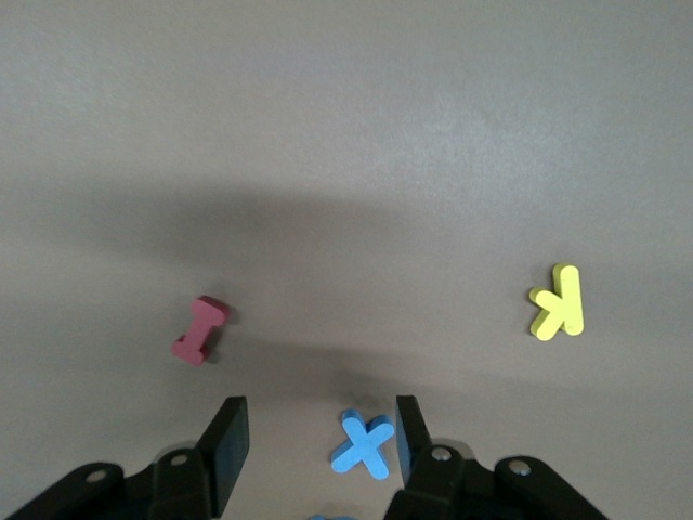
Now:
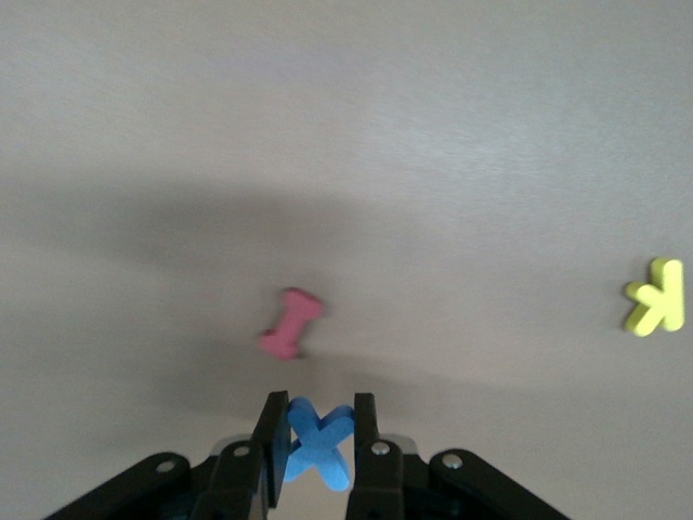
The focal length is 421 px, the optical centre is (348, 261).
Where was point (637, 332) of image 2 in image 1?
[539, 336]
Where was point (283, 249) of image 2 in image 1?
[192, 259]
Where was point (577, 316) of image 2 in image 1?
[482, 322]
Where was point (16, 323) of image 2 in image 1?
out of view
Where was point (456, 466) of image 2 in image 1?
on the gripper
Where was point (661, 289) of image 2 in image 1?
[559, 295]
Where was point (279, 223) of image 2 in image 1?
[187, 235]
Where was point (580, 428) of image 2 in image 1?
[492, 432]
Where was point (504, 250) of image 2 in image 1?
[405, 258]
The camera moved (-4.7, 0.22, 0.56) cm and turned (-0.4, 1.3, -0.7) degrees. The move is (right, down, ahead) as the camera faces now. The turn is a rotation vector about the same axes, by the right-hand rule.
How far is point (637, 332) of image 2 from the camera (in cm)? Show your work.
In image 1: (539, 336)
Lens distortion: small
Corrected for the turn = (539, 336) rotated by (0.4, -1.3, 0.7) degrees = (526, 334)
Shift in x = 526 - 637 = -111 px
Pixels from centre = 526 - 348 = 178 px
Depth = (focal length · move right - pixels from centre · move ahead) / shift = (421 · (-4.7) - 178 · 0.56) / (-111) = (-1978.7 - 99.68) / (-111) = -2078.38 / (-111) = 18.7 cm
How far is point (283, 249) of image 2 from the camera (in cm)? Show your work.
In image 1: (192, 259)
Lens distortion: small
Corrected for the turn = (192, 259) rotated by (0.4, -1.3, 0.7) degrees = (181, 254)
Shift in x = 181 - 283 = -102 px
Pixels from centre = 181 - 348 = -167 px
Depth = (focal length · move right - pixels from centre · move ahead) / shift = (421 · (-4.7) - (-167) · 0.56) / (-102) = (-1978.7 - (-93.52)) / (-102) = -1885.18 / (-102) = 18.5 cm
